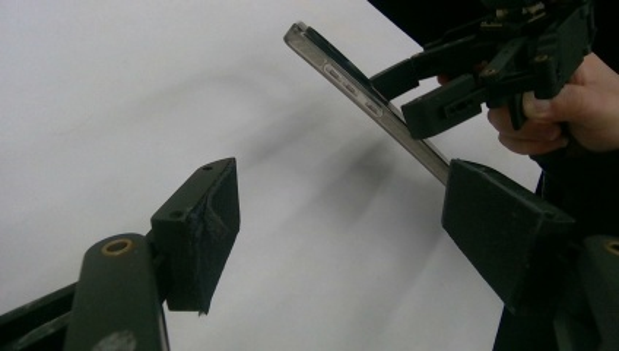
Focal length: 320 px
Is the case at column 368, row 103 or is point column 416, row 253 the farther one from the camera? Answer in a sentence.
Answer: Point column 416, row 253 is the more distant one.
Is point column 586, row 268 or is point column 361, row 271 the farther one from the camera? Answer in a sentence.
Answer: Point column 361, row 271 is the more distant one.
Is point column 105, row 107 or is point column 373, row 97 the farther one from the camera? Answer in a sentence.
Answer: Point column 105, row 107 is the more distant one.
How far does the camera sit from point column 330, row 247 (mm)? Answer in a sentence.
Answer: The camera is 242 millimeters from point column 330, row 247.
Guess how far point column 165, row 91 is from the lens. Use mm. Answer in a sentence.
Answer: Point column 165, row 91 sits about 260 millimeters away.
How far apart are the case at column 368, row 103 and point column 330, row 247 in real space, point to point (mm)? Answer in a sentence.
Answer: That's roughly 115 millimeters.
